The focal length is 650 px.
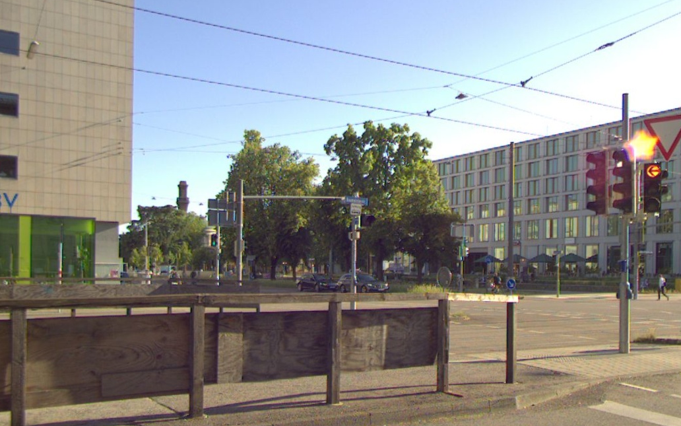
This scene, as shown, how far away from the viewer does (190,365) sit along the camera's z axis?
5.60 m

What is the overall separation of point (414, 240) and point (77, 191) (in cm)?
3214

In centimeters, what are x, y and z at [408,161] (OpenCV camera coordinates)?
(710, -518, 6949)

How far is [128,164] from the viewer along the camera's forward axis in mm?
39277

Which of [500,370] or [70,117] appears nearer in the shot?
[500,370]

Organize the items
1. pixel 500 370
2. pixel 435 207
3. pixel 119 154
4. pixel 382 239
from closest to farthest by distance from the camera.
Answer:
1. pixel 500 370
2. pixel 119 154
3. pixel 435 207
4. pixel 382 239

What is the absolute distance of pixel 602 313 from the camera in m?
21.3

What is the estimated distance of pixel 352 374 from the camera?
8.07 m

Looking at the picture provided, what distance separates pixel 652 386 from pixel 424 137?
61.3 metres

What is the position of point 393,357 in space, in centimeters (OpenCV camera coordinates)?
(57, 150, 691)

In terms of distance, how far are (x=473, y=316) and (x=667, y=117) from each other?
952 centimetres

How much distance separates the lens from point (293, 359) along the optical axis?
20.4ft

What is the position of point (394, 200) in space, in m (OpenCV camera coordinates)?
(5.05, -1.09, 61.20)

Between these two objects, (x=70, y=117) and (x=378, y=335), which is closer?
(x=378, y=335)

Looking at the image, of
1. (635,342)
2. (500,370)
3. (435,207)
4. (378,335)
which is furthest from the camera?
(435,207)

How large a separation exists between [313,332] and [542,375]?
3518mm

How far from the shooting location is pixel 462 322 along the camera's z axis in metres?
17.1

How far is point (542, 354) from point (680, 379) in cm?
210

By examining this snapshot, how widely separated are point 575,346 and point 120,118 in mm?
33551

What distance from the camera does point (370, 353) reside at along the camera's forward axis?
22.1ft

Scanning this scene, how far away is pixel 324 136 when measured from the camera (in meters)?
67.3

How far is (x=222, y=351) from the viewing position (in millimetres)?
5835

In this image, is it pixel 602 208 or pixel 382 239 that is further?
pixel 382 239
